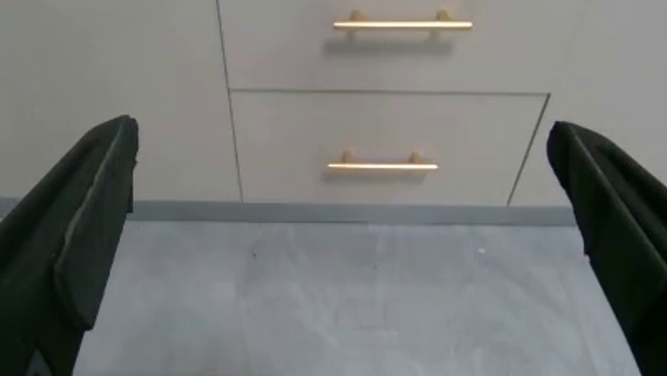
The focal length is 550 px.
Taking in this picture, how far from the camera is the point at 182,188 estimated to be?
34.21 inches

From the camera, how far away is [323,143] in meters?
0.81

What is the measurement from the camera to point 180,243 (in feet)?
2.87

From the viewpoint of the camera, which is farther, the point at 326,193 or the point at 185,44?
the point at 326,193

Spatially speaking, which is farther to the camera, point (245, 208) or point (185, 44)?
point (245, 208)

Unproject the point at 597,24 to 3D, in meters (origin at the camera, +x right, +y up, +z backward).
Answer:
(0.329, 0.205, -0.674)

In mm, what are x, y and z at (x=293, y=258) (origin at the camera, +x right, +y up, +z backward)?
(-65, -112, -876)

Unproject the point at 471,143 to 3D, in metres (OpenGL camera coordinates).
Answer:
(0.207, 0.067, -0.825)

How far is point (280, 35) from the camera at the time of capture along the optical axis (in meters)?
0.66

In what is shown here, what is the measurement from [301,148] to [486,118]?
27.2 centimetres

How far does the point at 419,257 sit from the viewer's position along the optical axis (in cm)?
89.6

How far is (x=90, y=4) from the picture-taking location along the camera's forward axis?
1.989ft

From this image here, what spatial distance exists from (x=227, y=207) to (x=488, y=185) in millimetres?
436

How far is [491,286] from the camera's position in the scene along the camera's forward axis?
87.2 centimetres

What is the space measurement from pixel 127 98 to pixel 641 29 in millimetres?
674

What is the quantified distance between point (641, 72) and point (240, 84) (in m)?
0.54

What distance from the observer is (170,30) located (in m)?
0.64

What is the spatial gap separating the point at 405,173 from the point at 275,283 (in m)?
0.27

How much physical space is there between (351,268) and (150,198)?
1.149 ft

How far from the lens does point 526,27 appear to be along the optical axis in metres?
0.67
